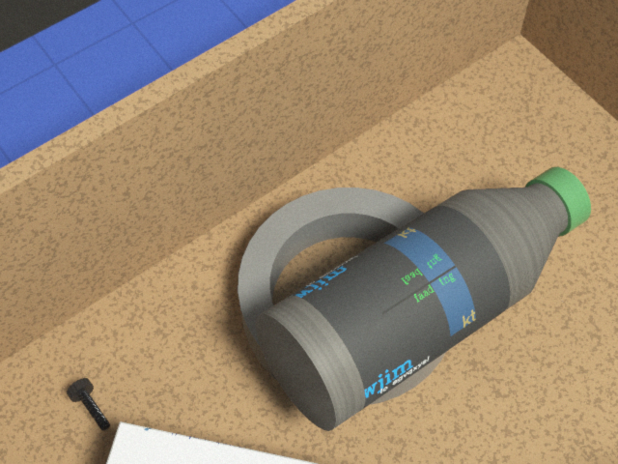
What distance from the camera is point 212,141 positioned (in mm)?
459

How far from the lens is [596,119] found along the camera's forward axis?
0.549 meters

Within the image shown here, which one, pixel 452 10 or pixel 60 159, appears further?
pixel 452 10

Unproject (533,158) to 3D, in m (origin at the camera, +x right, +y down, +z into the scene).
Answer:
(0.120, -0.040, 0.537)

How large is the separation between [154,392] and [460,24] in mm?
245

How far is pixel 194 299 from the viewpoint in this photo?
1.634 feet

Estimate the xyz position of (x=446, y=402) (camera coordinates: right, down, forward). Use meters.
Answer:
(0.064, 0.080, 0.470)

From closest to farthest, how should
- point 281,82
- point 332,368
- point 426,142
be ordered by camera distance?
point 332,368, point 281,82, point 426,142

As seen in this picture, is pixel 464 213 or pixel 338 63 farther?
pixel 338 63

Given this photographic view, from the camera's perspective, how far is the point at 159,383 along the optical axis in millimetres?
476

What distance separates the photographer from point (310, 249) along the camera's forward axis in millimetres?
511

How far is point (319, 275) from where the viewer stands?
50.4cm

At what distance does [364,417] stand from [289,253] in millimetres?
90

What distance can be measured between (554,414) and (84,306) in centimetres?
23.1

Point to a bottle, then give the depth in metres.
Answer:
(415, 294), 0.406 metres

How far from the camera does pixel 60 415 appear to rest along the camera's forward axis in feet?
1.538

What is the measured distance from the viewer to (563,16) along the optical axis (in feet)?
1.767

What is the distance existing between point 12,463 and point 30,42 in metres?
0.252
